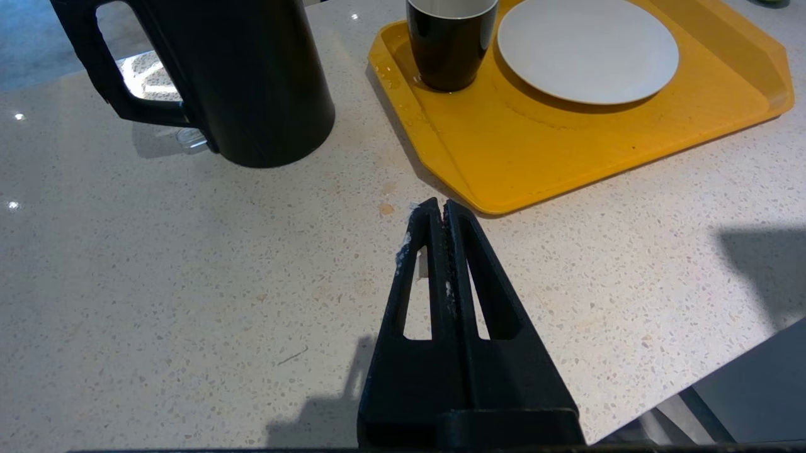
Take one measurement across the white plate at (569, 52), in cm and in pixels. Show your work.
Actual size ≈ 19.8 cm
Opposite edges: (500, 52), (678, 52)
Size in the image = 678 − 500 = 178 px
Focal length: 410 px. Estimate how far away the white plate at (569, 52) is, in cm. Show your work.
Distance from the camera = focal length × actual size ÷ size in the image = 410 × 19.8 ÷ 178 = 45.6 cm
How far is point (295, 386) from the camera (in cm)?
30.8
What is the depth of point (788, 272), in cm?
34.3
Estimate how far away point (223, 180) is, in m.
0.410
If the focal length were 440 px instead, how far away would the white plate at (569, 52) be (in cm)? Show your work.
Distance from the camera = focal length × actual size ÷ size in the image = 440 × 19.8 ÷ 178 = 48.9 cm
